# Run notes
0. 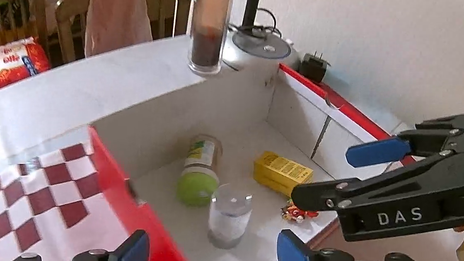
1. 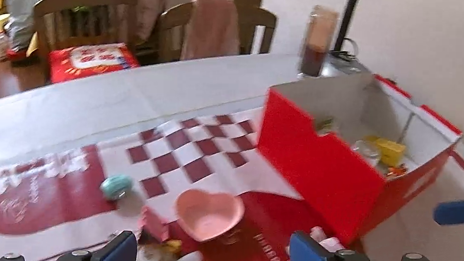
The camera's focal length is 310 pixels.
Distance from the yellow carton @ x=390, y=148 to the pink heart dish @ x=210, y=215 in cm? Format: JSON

{"result_cm": 31.1}

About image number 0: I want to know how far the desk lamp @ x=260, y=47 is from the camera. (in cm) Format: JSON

{"result_cm": 60.1}

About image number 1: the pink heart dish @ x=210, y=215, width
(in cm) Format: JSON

{"result_cm": 7.3}

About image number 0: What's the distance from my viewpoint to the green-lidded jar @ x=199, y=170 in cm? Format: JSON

{"result_cm": 34.0}

